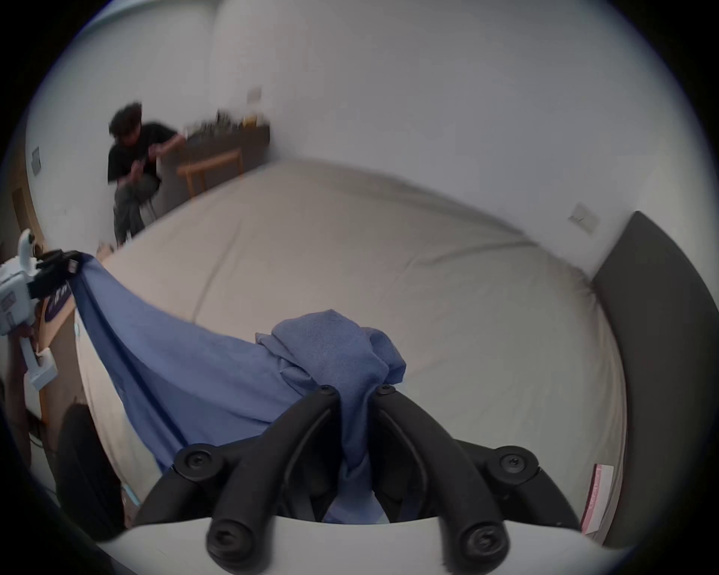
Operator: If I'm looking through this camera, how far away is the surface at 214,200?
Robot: 75.9 cm
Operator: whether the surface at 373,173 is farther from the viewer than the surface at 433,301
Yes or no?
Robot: Yes
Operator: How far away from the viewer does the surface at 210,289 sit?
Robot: 43.9 cm
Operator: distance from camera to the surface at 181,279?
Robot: 44.8 cm
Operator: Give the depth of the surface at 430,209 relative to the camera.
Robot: 84.5 cm
